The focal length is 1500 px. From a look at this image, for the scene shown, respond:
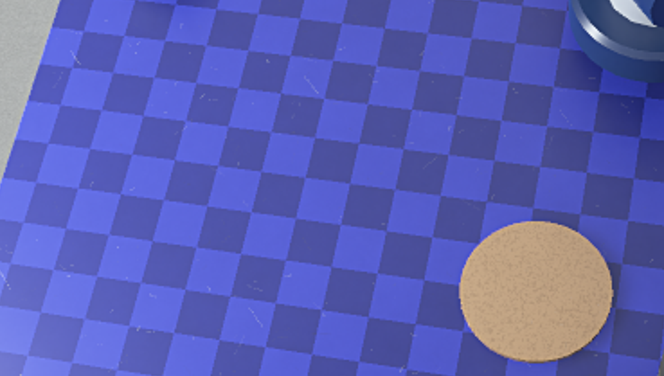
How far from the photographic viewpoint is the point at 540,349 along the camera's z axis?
89.9cm

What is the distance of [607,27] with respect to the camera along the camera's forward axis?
95.8 centimetres

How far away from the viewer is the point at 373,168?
0.97 m

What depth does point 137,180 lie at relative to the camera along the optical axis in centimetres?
98.9
